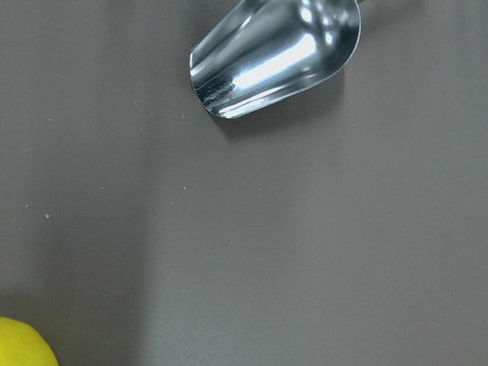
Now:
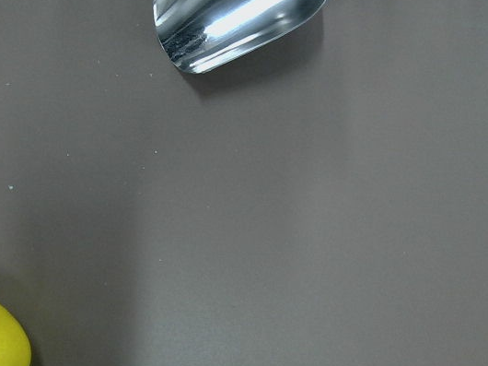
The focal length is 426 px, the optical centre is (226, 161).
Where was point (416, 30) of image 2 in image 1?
[430, 86]
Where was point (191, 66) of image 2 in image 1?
[220, 113]
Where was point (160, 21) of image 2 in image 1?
[195, 70]
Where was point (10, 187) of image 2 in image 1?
[46, 216]
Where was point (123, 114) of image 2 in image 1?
[156, 152]
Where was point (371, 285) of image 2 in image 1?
[381, 324]
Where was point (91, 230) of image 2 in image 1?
[120, 259]
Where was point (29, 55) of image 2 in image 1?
[71, 94]
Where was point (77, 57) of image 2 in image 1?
[116, 97]
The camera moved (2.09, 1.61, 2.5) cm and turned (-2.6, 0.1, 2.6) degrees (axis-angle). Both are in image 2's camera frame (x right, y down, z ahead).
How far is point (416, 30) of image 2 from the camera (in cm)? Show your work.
Same point in image 1: (430, 86)
Lens distortion: small
Corrected for the turn = (430, 86) rotated by (2.6, -0.1, -2.6) degrees = (427, 57)
Parallax in y = 57 - 30 = 27 px
Pixels from centre = 57 - 161 = -104 px
Depth = (focal length × move down - pixels from centre × move ahead) / parallax = (426 × 1.61 - (-104) × 2.5) / 27 = (685.86 - (-260)) / 27 = 945.86 / 27 = 35.0 cm
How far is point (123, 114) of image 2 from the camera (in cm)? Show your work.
Same point in image 1: (156, 152)
Lens distortion: small
Corrected for the turn = (156, 152) rotated by (2.6, -0.1, -2.6) degrees = (154, 136)
Parallax in x = 154 - 123 = 31 px
Pixels from centre = 154 - 226 = -72 px
Depth = (focal length × move right - pixels from centre × move ahead) / parallax = (426 × 2.09 - (-72) × 2.5) / 31 = (890.34 - (-180)) / 31 = 1070.34 / 31 = 34.5 cm
